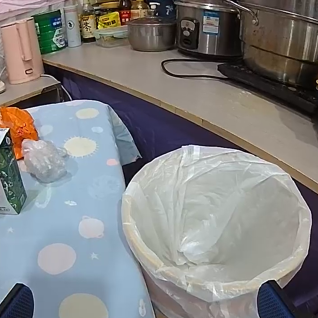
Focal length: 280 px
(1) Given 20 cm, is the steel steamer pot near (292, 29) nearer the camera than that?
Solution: No
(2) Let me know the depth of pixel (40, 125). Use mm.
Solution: Maybe 566 mm.
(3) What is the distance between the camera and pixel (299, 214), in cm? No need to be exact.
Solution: Somewhere near 33 cm.
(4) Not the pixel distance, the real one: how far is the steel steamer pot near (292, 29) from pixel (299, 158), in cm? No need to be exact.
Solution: Close to 30 cm.
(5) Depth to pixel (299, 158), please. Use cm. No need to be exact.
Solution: About 43 cm.
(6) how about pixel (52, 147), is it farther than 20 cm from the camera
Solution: Yes
